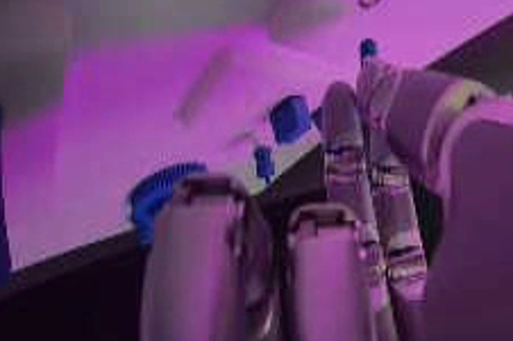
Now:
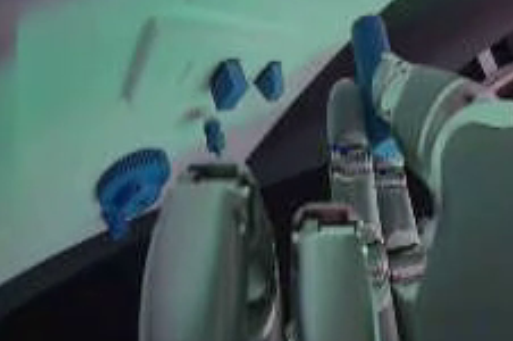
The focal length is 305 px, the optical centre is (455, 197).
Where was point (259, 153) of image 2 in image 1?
[291, 172]
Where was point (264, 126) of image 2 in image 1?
[303, 150]
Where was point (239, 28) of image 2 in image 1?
[311, 68]
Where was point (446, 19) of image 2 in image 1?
[488, 68]
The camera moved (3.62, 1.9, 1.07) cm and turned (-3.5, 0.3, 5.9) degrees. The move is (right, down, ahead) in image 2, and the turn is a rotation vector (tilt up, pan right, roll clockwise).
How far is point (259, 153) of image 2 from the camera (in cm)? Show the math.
In image 1: (291, 172)
Lens distortion: too large to triangulate
Depth by eye ≈ 33.7 cm
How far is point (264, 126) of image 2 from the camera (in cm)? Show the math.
In image 1: (303, 150)
Lens distortion: too large to triangulate
Depth by eye ≈ 28.1 cm
